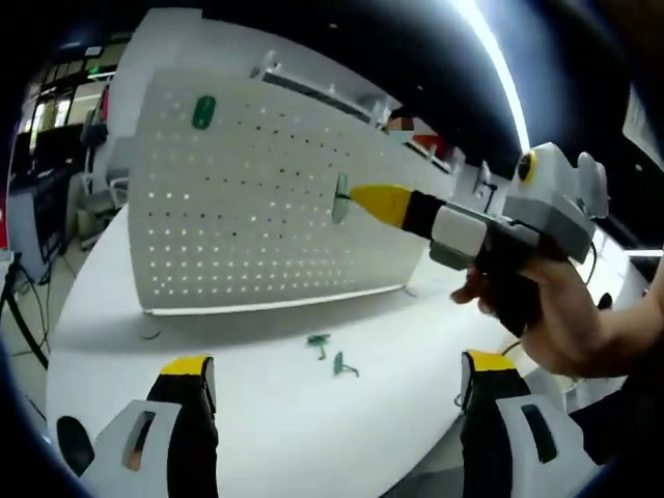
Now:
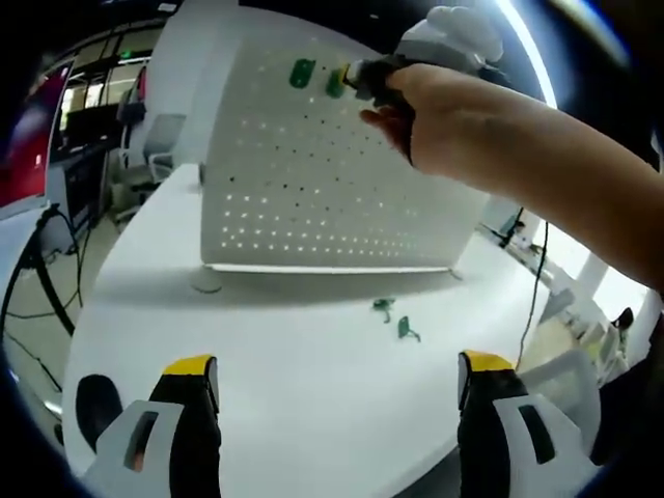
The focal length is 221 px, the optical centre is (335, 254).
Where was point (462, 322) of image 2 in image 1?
[412, 346]
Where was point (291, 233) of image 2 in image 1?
[221, 273]
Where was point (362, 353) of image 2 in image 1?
[293, 393]
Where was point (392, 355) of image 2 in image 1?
[329, 391]
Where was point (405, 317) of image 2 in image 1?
[340, 353]
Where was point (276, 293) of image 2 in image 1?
[210, 335]
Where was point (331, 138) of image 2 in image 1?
[243, 177]
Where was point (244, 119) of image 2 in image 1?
[155, 171]
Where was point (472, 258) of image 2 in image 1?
[432, 269]
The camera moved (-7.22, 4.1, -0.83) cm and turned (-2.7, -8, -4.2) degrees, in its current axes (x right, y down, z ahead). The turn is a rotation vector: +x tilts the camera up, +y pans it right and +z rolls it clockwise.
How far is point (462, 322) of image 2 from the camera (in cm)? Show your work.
Same point in image 1: (412, 346)
Lens distortion: too large to triangulate
Depth by eye ≈ 42.1 cm
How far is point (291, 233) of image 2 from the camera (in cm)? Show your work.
Same point in image 1: (221, 273)
Lens distortion: too large to triangulate
Depth by eye ≈ 35.0 cm
